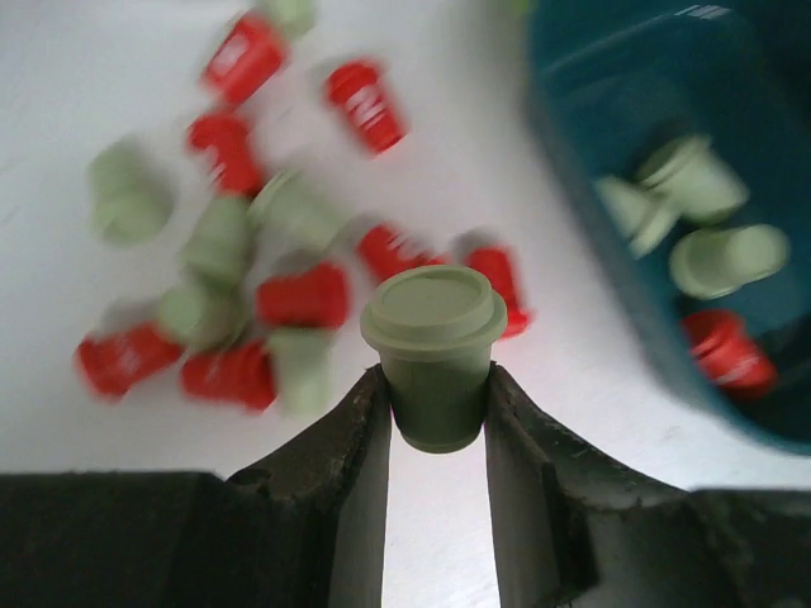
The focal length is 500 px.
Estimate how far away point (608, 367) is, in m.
0.265
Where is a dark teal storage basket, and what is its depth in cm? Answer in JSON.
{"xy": [631, 75], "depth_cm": 28.4}
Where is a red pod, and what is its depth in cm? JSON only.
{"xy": [311, 298], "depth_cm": 24.4}
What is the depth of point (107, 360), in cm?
24.6
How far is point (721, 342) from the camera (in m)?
0.232
